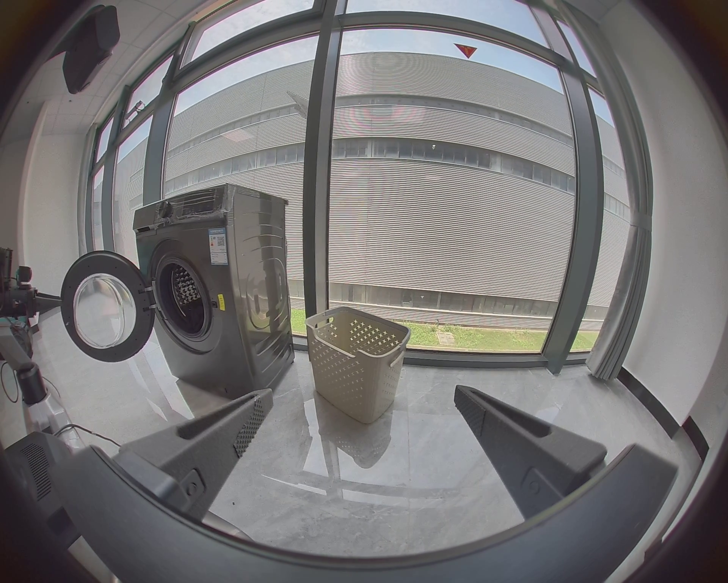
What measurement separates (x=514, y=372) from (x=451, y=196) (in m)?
1.073

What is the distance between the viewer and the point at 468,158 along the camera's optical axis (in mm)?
792

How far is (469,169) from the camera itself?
2.644 feet

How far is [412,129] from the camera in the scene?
785 mm

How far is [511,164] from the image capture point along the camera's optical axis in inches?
29.82

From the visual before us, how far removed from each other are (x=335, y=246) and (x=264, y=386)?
2.438 ft

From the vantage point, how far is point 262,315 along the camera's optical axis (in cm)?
72.0

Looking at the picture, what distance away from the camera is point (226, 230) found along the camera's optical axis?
0.491m

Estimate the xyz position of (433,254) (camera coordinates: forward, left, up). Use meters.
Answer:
(0.962, -0.356, 0.183)

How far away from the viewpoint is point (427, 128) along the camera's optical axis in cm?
77.2

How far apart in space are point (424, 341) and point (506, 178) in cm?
99.9

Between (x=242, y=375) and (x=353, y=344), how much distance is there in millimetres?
523

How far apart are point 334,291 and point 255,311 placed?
0.482 meters

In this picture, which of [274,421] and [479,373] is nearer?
[274,421]

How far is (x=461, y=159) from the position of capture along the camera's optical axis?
80.0cm

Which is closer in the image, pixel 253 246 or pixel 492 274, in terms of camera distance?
pixel 253 246

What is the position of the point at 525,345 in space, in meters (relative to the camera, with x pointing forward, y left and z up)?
(1.028, -1.048, -0.351)

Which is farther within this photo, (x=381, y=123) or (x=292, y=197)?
(x=292, y=197)

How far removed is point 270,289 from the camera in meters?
0.768

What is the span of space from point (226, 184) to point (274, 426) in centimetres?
85.7

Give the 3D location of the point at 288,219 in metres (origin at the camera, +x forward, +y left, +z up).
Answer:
(1.004, 0.410, 0.392)
